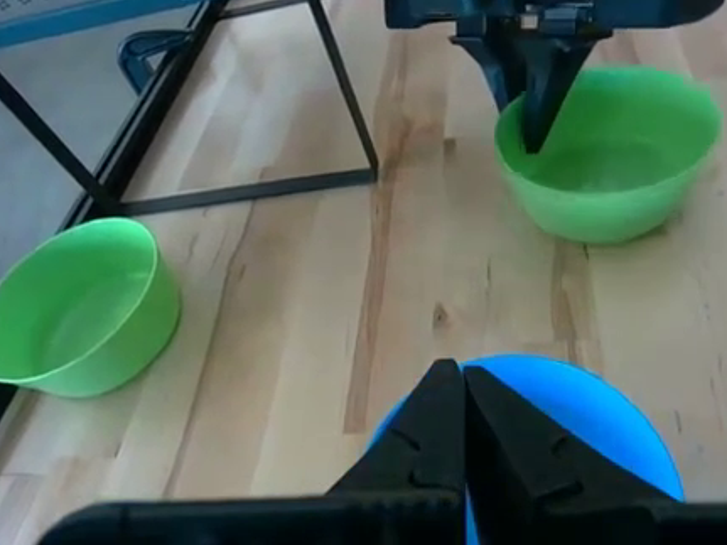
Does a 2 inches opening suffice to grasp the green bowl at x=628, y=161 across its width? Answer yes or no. No.
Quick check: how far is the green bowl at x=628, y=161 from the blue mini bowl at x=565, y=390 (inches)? 7.0 inches.
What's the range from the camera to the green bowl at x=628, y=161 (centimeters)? 33.1 centimeters.
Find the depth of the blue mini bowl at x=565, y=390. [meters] 0.217 meters.
